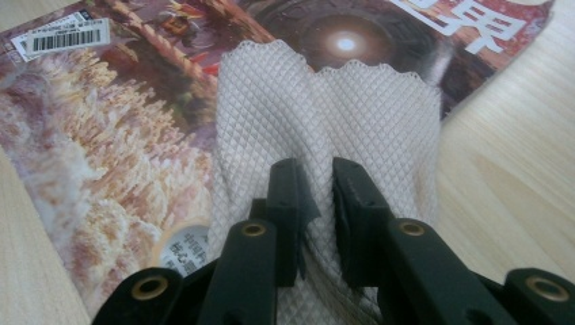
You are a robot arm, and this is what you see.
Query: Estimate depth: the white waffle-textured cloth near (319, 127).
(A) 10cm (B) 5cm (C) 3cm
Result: (A) 10cm
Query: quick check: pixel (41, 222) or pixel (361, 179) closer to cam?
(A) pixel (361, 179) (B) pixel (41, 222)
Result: (A) pixel (361, 179)
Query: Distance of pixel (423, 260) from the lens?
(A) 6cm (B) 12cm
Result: (A) 6cm
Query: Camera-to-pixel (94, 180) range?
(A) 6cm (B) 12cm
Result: (B) 12cm
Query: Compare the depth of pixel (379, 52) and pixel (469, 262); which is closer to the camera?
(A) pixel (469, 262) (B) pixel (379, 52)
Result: (A) pixel (469, 262)
